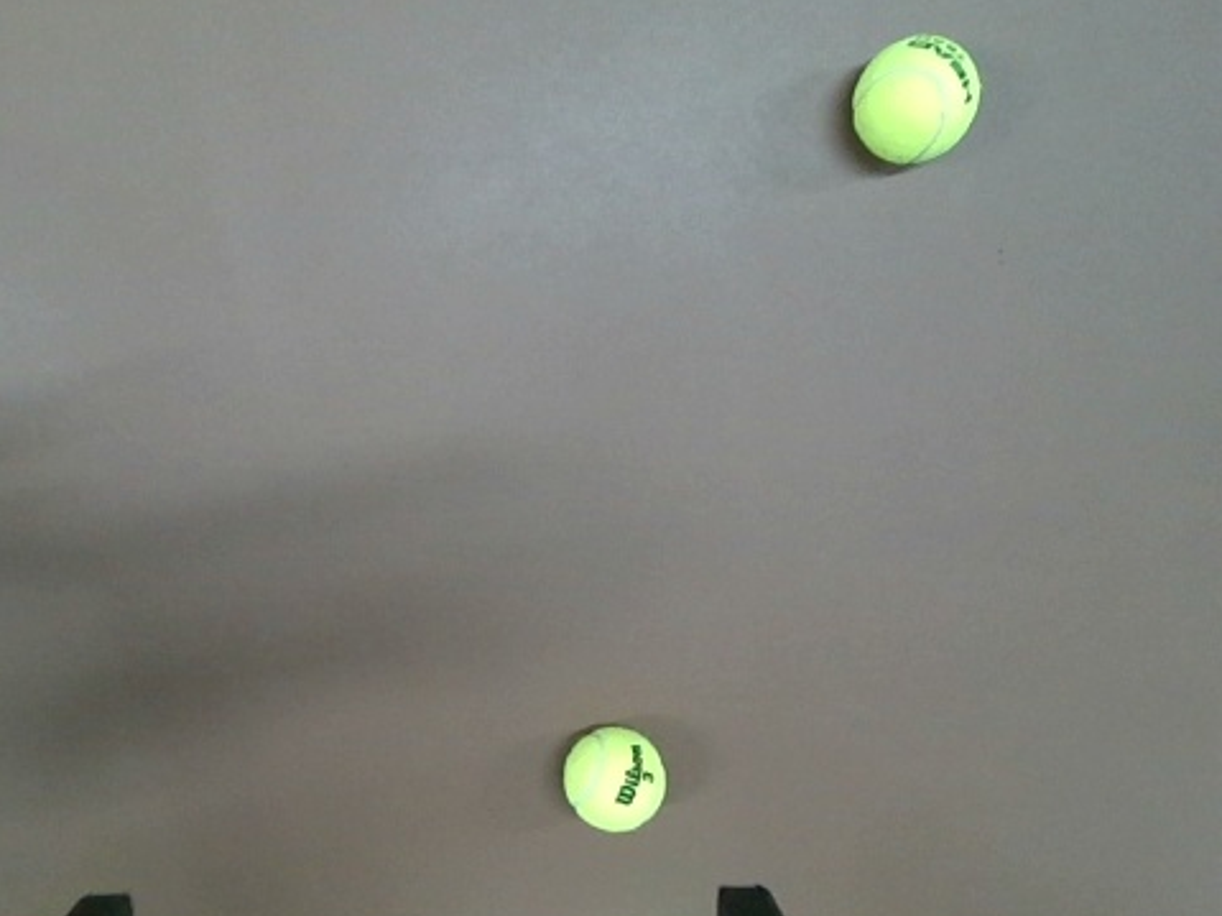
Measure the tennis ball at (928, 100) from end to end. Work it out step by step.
True size ≈ 6.6 cm
Endpoints: (853, 100), (978, 100)
Size in the image = 978 - 853 = 125 px
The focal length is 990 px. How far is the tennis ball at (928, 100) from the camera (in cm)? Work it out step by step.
Distance = focal length · true size / size in the image = 990 · 6.6 / 125 = 52.3 cm
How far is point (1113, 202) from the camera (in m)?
0.605
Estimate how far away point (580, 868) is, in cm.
72.7
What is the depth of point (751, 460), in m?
0.648
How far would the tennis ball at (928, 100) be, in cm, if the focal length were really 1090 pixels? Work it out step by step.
Distance = focal length · true size / size in the image = 1090 · 6.6 / 125 = 57.6 cm
